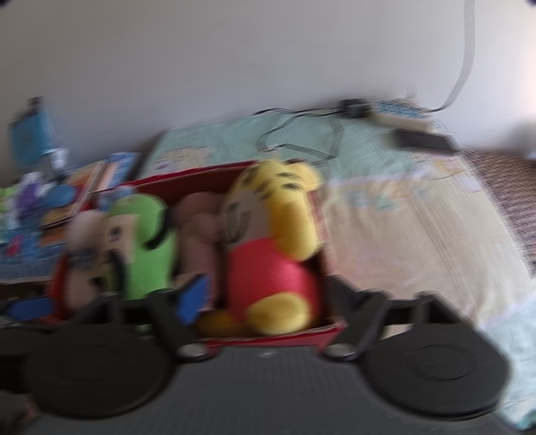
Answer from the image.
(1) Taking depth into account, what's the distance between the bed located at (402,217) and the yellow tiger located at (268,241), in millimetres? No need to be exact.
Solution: Straight line: 276 mm.
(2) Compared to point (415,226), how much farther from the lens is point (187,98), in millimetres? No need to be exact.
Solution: Around 252 mm deeper.
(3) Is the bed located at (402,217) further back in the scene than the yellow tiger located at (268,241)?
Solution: yes
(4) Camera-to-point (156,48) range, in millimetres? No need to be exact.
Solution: It's 490 mm away.
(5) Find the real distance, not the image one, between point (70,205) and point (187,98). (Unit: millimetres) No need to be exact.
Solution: That's roughly 419 mm.
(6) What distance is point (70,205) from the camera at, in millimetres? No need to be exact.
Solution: 459 mm from the camera.
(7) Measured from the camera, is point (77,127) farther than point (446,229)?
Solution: yes
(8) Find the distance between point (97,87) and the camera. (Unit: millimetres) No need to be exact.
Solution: The camera is 537 mm from point (97,87).
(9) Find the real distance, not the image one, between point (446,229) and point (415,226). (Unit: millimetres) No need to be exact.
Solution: About 60 mm apart.
